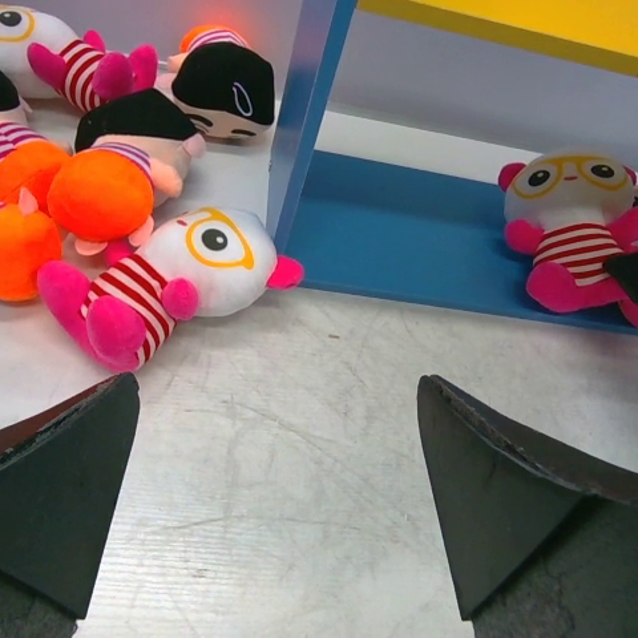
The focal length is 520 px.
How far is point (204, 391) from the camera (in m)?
0.433
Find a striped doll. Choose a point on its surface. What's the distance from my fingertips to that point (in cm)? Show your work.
Where the fingertips would meet: pixel (280, 385), depth ~ 14.9 cm
Striped doll: pixel (89, 76), depth ~ 51.9 cm
Forward = object depth - fingertip depth = 51.9 - 14.9 = 37.0 cm
Right of the fingertips ~ -20.4 cm
Down from the fingertips ~ -26.6 cm
Distance = sqrt(forward**2 + right**2 + down**2) = sqrt(37.0**2 + (-20.4)**2 + (-26.6)**2) = 49.9 cm
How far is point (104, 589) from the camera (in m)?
0.341
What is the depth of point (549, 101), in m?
0.705
